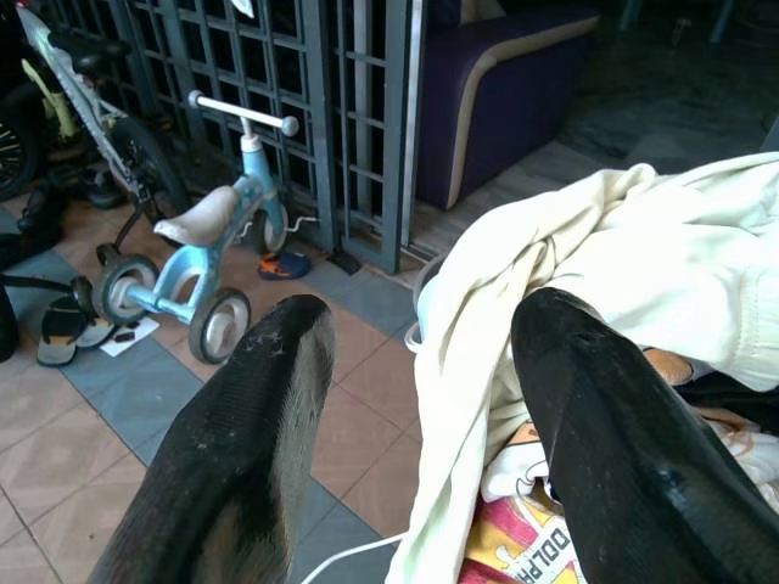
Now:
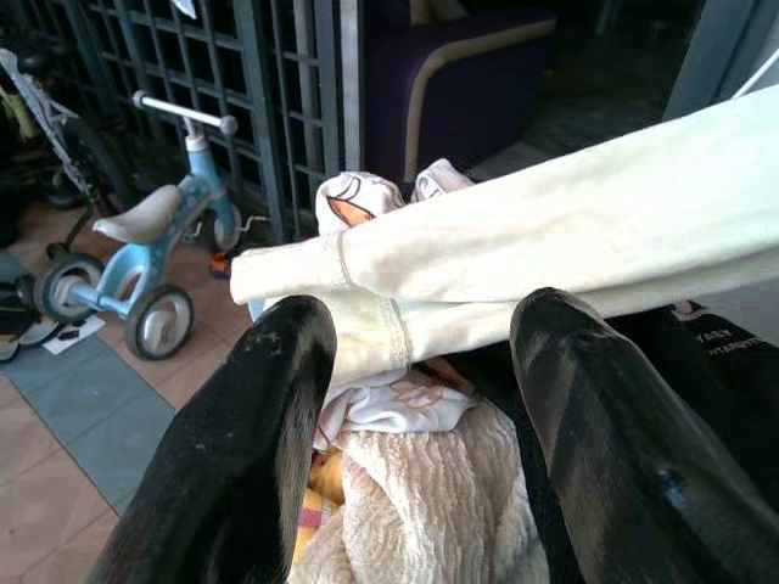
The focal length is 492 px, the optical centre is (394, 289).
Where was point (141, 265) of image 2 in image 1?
[198, 267]
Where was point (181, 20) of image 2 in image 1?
[237, 18]
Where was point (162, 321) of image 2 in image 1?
[223, 324]
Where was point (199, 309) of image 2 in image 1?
[254, 312]
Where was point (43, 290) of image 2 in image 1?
[102, 292]
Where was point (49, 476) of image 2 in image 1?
[121, 480]
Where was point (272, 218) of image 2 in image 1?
[321, 219]
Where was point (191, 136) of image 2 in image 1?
[247, 136]
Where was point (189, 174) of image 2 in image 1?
[243, 175]
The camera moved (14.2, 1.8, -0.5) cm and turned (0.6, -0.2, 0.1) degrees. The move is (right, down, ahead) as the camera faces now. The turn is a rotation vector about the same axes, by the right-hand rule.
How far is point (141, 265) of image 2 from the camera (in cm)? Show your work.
Match in image 1: (198, 267)
Lens distortion: small
Corrected for the turn = (198, 267) rotated by (-0.6, 0.2, -0.1) degrees = (200, 273)
Shift in x = 200 - 141 = 59 px
Pixels from centre = 200 - 394 = -194 px
Depth = (focal length · move right - pixels from centre · move ahead) / shift = (492 · 14.2 - (-194) · (-0.5)) / 59 = (6986.4 - 97) / 59 = 6889.4 / 59 = 116.8 cm
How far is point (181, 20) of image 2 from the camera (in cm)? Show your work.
Match in image 1: (237, 18)
Lens distortion: small
Corrected for the turn = (237, 18) rotated by (-0.6, 0.2, -0.1) degrees = (239, 25)
Shift in x = 239 - 181 = 58 px
Pixels from centre = 239 - 394 = -155 px
Depth = (focal length · move right - pixels from centre · move ahead) / shift = (492 · 14.2 - (-155) · (-0.5)) / 58 = (6986.4 - 77.5) / 58 = 6908.9 / 58 = 119.1 cm
